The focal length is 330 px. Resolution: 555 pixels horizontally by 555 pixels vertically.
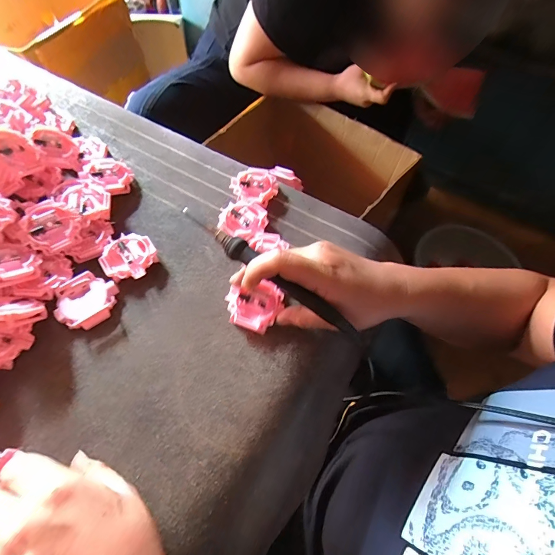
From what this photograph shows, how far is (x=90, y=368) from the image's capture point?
11.72 inches

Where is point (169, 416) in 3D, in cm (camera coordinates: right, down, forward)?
(-9.1, 11.7, 28.2)

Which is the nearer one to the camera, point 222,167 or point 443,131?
point 222,167

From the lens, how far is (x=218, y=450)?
27.0 centimetres

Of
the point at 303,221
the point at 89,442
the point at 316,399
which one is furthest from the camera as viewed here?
the point at 303,221

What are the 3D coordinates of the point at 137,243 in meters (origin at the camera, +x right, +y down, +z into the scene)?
(-0.146, -0.035, 0.348)

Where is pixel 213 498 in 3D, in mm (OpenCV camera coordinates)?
(-49, 169, 256)

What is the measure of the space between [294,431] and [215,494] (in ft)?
0.261

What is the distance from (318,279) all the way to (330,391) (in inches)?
4.84

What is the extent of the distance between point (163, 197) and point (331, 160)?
56.1 centimetres

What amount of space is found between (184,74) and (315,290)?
69.9 centimetres

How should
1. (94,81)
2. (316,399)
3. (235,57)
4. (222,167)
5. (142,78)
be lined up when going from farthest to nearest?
1. (142,78)
2. (94,81)
3. (235,57)
4. (222,167)
5. (316,399)

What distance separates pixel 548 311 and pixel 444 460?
174 millimetres

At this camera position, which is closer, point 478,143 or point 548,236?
point 478,143

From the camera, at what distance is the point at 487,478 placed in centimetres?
25.0

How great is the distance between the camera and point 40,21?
115.2 centimetres

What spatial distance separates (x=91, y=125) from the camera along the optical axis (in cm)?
45.5

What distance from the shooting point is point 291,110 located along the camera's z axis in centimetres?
79.8

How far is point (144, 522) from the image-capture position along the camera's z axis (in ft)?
0.666

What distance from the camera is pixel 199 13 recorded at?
1.302 meters

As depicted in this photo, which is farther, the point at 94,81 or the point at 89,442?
the point at 94,81

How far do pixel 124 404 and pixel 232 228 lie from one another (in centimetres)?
19.8

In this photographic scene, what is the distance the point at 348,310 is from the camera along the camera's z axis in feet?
0.920
